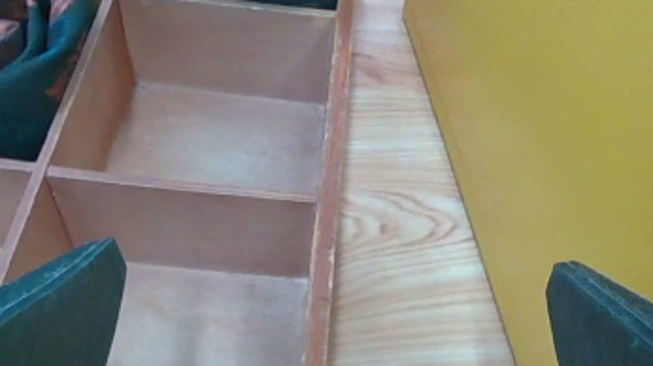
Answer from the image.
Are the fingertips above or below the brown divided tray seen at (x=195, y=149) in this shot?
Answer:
below
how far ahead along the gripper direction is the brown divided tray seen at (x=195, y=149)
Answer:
107 mm
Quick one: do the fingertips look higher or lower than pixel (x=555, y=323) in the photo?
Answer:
higher
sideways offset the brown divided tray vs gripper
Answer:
56 mm to the left
